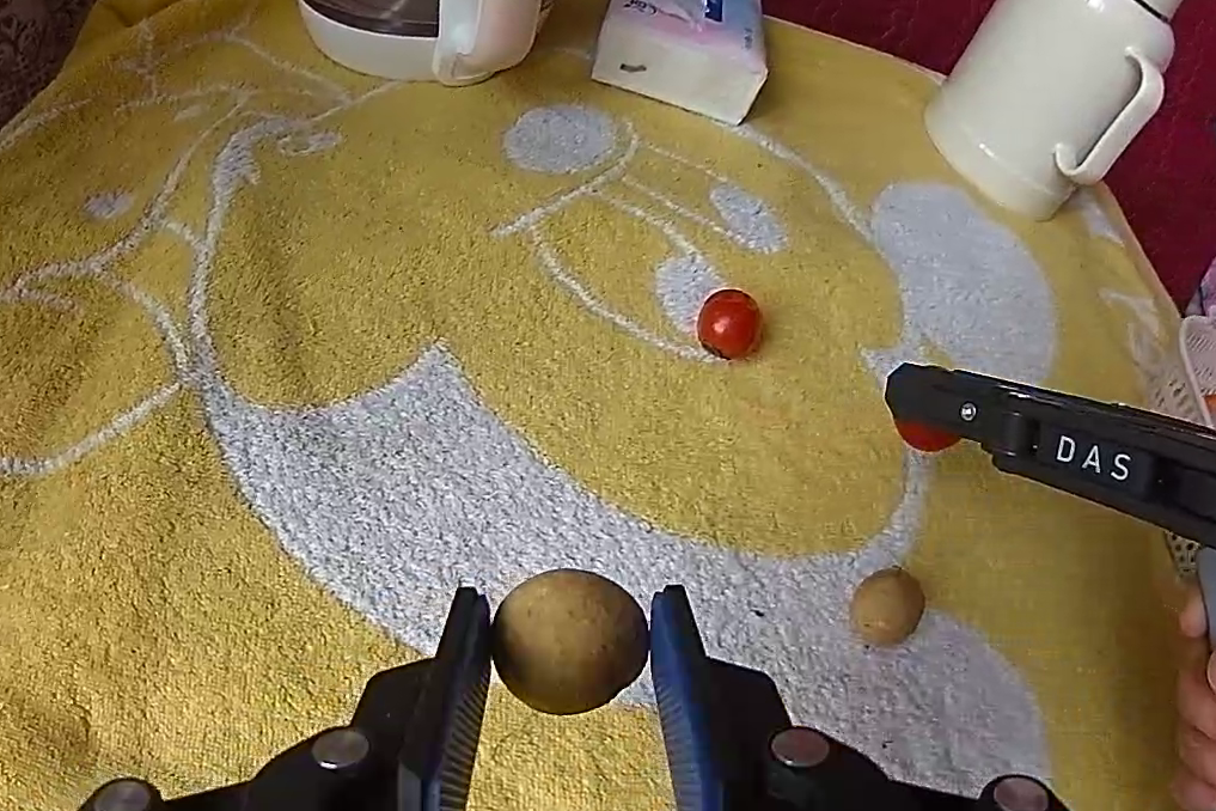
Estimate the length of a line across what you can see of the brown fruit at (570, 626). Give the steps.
True size ≈ 2.4 cm
Edge pixels: (570, 569), (570, 715)
Apparent size = 715 − 569 = 146 px
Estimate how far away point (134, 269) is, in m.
0.26
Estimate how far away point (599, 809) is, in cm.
19.8
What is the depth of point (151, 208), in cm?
27.0
